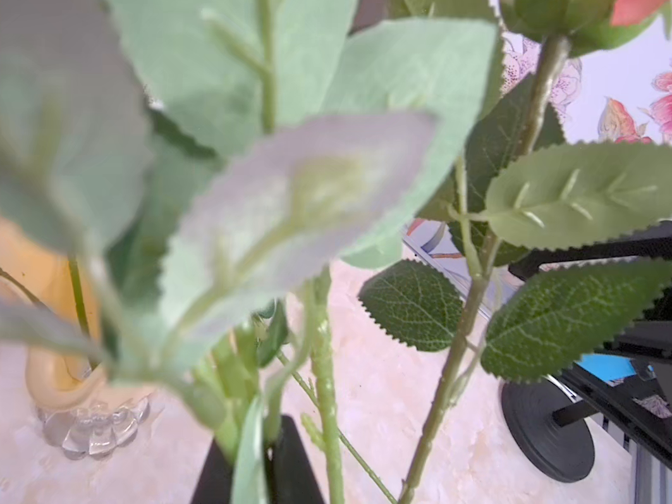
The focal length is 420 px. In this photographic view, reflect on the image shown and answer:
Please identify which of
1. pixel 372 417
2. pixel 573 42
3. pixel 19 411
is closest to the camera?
pixel 573 42

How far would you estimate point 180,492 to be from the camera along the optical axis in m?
0.356

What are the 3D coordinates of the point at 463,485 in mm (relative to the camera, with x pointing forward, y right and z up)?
(499, 123, -221)

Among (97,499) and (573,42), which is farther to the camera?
(97,499)

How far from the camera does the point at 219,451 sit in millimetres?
82

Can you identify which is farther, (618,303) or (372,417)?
(372,417)

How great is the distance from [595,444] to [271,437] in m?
0.659

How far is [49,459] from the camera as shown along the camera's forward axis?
0.318 meters

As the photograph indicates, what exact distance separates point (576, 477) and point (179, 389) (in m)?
0.609

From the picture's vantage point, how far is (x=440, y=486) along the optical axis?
48.5 centimetres

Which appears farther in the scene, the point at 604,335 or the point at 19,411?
the point at 19,411

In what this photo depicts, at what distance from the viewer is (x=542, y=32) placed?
11.3 centimetres

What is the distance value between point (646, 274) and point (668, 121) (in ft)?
1.680

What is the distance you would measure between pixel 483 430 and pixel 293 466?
524 millimetres

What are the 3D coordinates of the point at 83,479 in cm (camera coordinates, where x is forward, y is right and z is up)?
(32.4, -20.0, -16.7)

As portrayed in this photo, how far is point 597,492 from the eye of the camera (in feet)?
1.916

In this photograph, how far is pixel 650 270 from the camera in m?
0.129

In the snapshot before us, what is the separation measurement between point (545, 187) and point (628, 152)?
1.7 cm

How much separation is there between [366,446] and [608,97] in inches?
18.14

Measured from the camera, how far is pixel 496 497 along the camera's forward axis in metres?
0.512

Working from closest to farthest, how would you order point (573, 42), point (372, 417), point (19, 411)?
1. point (573, 42)
2. point (19, 411)
3. point (372, 417)

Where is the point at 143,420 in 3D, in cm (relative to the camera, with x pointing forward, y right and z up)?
(36.6, -17.1, -13.8)

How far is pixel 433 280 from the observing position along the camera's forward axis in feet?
0.533
